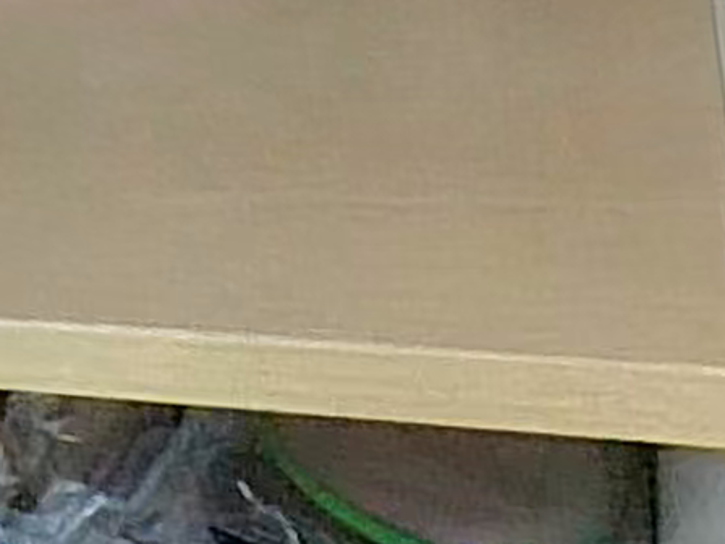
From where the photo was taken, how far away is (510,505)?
48.1cm

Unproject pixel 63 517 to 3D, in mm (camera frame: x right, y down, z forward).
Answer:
(-122, 100, 530)

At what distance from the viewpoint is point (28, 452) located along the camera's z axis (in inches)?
20.89

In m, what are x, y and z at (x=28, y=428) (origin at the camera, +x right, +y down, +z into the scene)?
(-0.138, 0.064, 0.531)

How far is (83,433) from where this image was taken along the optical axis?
1.759 feet

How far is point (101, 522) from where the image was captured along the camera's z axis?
0.531 metres

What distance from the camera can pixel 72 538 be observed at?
1.730 ft

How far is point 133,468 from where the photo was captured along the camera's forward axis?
0.537 m

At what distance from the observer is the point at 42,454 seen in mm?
531

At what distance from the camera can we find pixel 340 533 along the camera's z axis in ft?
1.586

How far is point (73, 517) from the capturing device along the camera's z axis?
1.738ft
